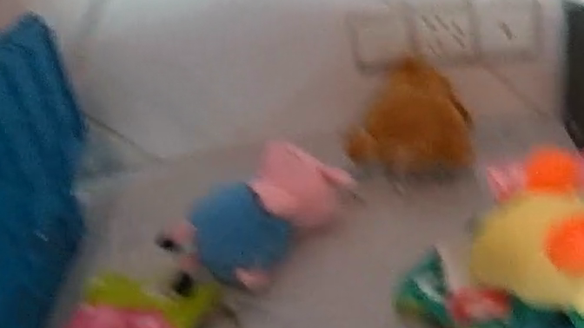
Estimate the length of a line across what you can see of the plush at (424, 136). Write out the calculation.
Physical span ≈ 13.2 cm
Edge pixels: (373, 101), (468, 166)
Span in the image = sqrt((468 - 373)^2 + (166 - 101)^2) = 115 px
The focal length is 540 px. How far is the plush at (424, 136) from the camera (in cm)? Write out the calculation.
Depth = focal length * physical span / span in the image = 540 * 13.2 / 115 = 62.0 cm
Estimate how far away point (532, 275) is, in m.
0.322
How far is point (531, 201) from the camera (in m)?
0.340
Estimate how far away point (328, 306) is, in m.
0.497
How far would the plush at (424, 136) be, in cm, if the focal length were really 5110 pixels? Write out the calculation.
Depth = focal length * physical span / span in the image = 5110 * 13.2 / 115 = 586.5 cm
